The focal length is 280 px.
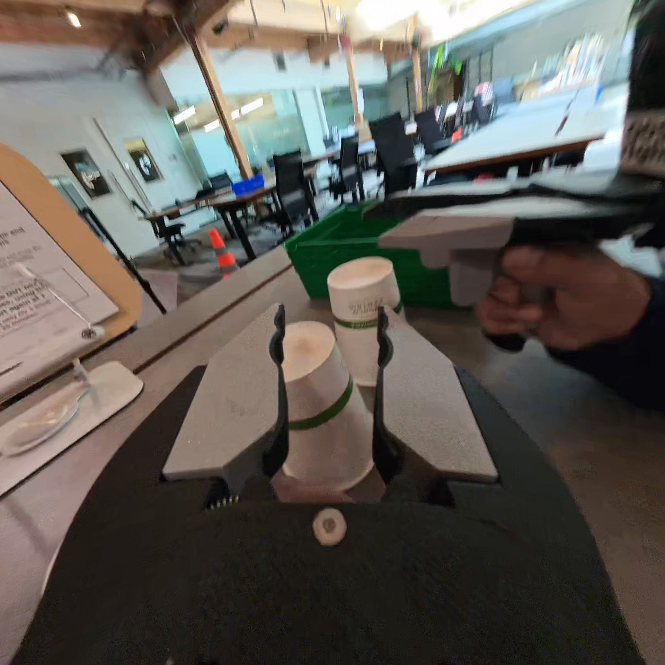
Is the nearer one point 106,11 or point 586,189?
point 586,189

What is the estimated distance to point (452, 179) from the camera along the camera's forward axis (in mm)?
2041

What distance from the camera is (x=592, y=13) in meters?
4.217

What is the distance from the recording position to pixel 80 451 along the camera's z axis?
32.1 centimetres

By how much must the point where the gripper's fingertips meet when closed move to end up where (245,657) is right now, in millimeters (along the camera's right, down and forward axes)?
(-11, 57, -116)

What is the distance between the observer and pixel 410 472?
6.7 centimetres

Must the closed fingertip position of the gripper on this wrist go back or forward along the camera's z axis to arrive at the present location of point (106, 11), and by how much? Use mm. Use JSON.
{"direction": "forward", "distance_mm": 4099}

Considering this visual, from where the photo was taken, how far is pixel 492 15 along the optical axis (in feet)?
15.653

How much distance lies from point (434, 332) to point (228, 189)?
190.35 inches

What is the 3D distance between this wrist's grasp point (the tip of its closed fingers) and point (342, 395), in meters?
0.066

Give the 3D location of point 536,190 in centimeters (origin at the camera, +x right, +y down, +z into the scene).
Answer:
(12.9, -9.0, 17.6)

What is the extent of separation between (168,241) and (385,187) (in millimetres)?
3502

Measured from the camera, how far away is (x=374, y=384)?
0.288 metres

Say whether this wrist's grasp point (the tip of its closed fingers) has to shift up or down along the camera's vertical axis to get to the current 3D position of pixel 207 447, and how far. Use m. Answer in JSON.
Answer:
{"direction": "down", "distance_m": 0.042}

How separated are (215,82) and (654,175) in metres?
6.630

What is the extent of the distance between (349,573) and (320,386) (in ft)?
0.418

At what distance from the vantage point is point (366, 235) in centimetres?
56.8

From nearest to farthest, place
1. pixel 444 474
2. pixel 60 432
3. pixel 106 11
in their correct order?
1. pixel 444 474
2. pixel 60 432
3. pixel 106 11

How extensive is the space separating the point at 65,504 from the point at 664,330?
499 millimetres

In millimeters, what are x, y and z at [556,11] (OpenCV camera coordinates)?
(3522, -5042, 4388)

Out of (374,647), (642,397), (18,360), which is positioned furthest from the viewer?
(18,360)

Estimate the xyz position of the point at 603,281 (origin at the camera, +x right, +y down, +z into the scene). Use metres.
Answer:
(0.157, -0.029, 0.162)

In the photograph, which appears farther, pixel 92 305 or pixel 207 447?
pixel 92 305

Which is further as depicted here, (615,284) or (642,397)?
(642,397)

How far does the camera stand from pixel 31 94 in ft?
14.705

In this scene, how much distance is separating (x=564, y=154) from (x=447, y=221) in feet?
5.846

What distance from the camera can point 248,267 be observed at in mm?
730
